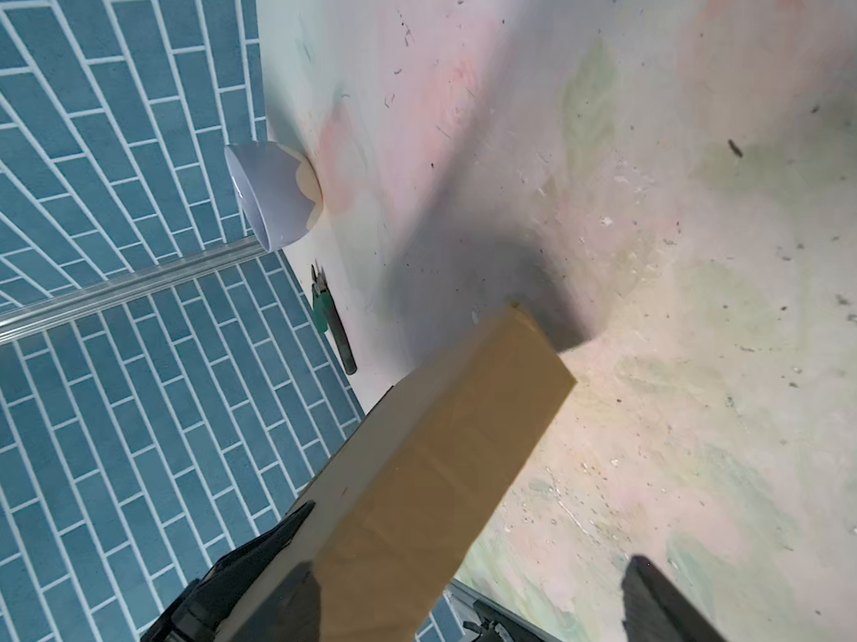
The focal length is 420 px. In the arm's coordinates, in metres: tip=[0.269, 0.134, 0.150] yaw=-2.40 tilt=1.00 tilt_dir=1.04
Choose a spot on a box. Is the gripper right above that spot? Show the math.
Box: pixel (458, 442)
Going straight down, the gripper lands at: (775, 340)
Gap right in the image ~ -0.065 m
Gap up in the image ~ -0.057 m
Image right, in the arm's axes = (cos(yaw), sin(yaw)) = (cos(-2.40), sin(-2.40)) = (-0.737, -0.675)
Image up, in the arm's axes = (-sin(yaw), cos(yaw)) = (0.675, -0.737)
Move = gap right * image right + gap up * image up = -0.065 * (-0.737, -0.675) + (-0.057) * (0.675, -0.737) = (0.009, 0.086) m
Goal = tip + move = (0.269, 0.134) + (0.009, 0.086) = (0.278, 0.220) m
Distance to move = sqrt(0.009**2 + 0.086**2) = 0.086 m
Lined up (within 0.02 m)? 0.086 >= 0.02, so no
